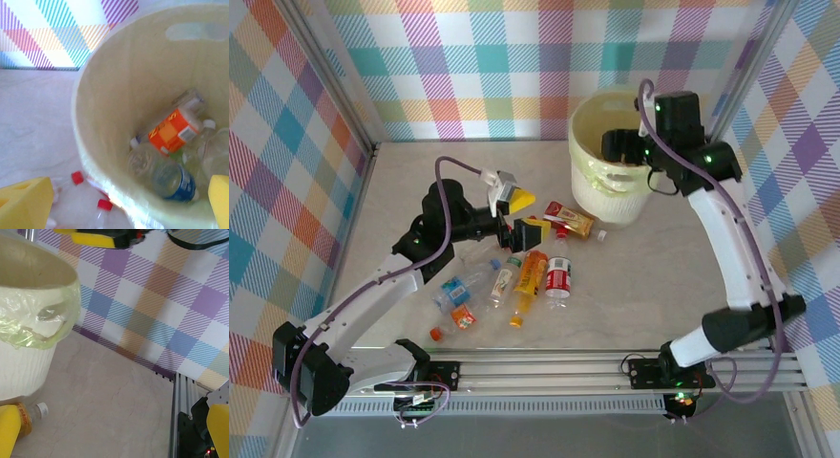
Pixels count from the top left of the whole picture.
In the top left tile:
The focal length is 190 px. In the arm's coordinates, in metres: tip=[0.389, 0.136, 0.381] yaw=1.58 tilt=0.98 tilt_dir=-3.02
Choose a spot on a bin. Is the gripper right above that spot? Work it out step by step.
Bin: pixel (120, 81)
Going straight down, the gripper lands at: (144, 199)
Error right in the picture ≈ -0.034 m
Error up in the picture ≈ 0.177 m
Picture right, in the arm's axes = (cos(yaw), sin(yaw)) = (cos(1.58), sin(1.58)) = (-0.009, 1.000)
Picture up, in the arm's axes = (-sin(yaw), cos(yaw)) = (-1.000, -0.009)
Move = error right × picture right + error up × picture up = -0.034 × (-0.009, 1.000) + 0.177 × (-1.000, -0.009) = (-0.177, -0.036) m
Target = tip + move = (0.389, 0.136) + (-0.177, -0.036) = (0.212, 0.100) m
Distance to move = √((-0.177)² + (-0.036)²) = 0.181 m
Lined up (within 0.02 m)? 0.181 ≥ 0.02, so no
